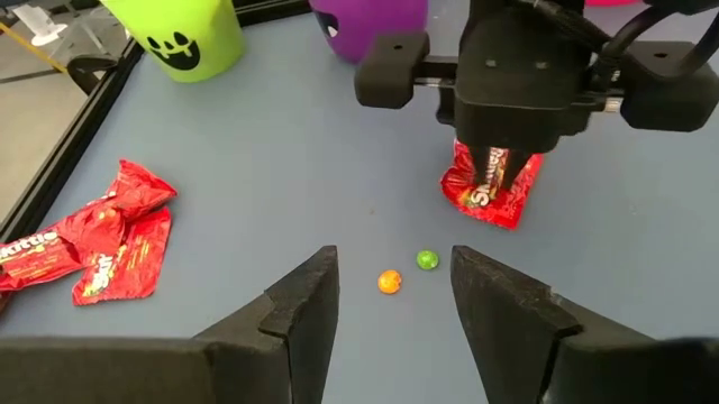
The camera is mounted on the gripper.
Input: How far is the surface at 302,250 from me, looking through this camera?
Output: 28.5 cm.
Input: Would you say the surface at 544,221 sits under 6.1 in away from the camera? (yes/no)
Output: No.
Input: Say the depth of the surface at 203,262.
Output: 29.6 cm.
